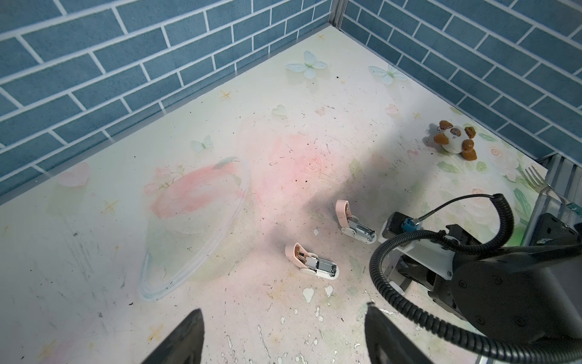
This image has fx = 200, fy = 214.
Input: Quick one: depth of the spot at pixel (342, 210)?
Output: 33.3 centimetres
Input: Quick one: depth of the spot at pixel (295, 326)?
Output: 31.4 centimetres
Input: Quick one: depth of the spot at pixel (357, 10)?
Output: 66.0 centimetres
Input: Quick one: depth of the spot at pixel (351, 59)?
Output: 60.7 centimetres
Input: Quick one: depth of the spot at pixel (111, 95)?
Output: 39.2 centimetres
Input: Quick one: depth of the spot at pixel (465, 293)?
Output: 16.8 centimetres
